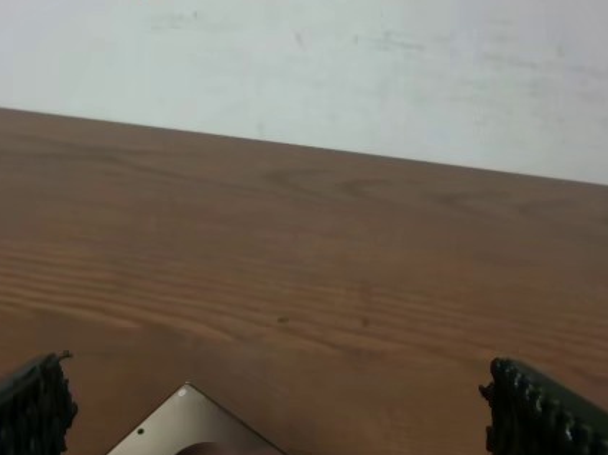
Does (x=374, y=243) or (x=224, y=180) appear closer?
(x=374, y=243)

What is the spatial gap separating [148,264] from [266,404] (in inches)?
6.19

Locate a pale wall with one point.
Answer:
(304, 46)

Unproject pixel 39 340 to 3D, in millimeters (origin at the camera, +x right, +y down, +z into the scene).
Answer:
(-170, 73, 295)

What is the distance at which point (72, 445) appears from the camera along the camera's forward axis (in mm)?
242

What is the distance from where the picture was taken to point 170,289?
1.162ft

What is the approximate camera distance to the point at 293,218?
18.26 inches

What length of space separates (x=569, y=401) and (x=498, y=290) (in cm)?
36.0

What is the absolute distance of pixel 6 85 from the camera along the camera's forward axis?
1.914 feet

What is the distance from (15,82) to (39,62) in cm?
4.7

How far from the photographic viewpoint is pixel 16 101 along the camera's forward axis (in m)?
0.594

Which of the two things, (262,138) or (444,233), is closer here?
(444,233)

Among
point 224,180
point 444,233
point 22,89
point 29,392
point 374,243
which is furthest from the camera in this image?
point 22,89

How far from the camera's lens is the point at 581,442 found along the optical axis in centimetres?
6.8

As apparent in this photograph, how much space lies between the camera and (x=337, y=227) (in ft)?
1.515

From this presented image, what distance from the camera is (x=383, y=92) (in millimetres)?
587

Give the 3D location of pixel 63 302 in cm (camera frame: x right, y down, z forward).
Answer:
(-17.0, 5.3, 32.7)

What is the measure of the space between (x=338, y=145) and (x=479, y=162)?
0.193 meters
